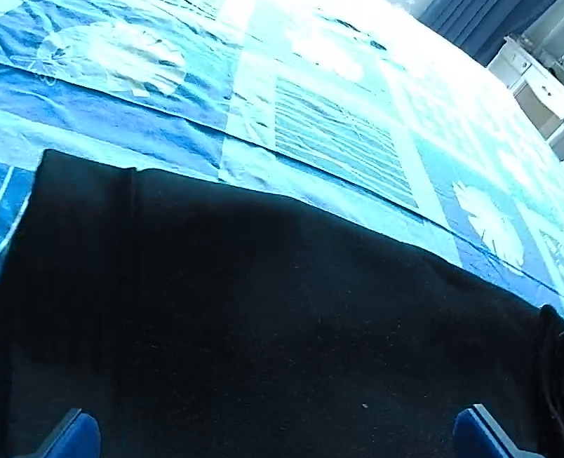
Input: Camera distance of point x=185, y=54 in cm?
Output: roughly 37.0 cm
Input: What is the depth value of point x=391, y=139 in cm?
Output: roughly 46.2 cm
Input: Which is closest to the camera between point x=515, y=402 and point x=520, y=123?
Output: point x=515, y=402
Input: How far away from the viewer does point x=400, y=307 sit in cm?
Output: roughly 21.3 cm
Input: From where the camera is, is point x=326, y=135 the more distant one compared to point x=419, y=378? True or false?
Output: true
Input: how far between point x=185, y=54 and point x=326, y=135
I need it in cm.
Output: roughly 15.0 cm
